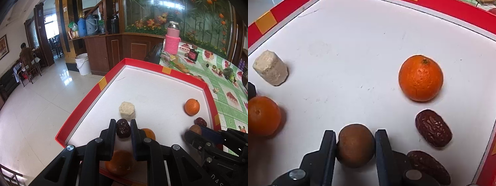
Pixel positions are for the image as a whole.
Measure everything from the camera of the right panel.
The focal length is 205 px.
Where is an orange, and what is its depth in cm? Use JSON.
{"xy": [262, 115], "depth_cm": 13.4}
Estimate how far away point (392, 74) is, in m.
0.17
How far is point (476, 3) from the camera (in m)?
0.23
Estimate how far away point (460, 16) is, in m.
0.19
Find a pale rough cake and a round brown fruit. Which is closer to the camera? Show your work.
Pale rough cake: pixel (272, 67), depth ~ 16.6 cm
Round brown fruit: pixel (356, 145), depth ~ 11.1 cm
Comparison: 11.1 < 16.6
Closer: round brown fruit
